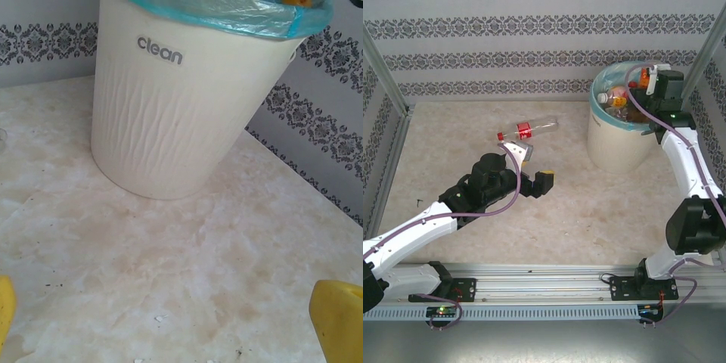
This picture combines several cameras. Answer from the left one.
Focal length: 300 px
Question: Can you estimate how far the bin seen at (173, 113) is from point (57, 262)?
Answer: 22.6 centimetres

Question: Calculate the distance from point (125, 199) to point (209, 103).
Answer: 19.7 centimetres

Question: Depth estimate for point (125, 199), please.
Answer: 44.6 centimetres

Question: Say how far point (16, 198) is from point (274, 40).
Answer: 36.2 centimetres

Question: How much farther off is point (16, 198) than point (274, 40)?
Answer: 9.3 centimetres

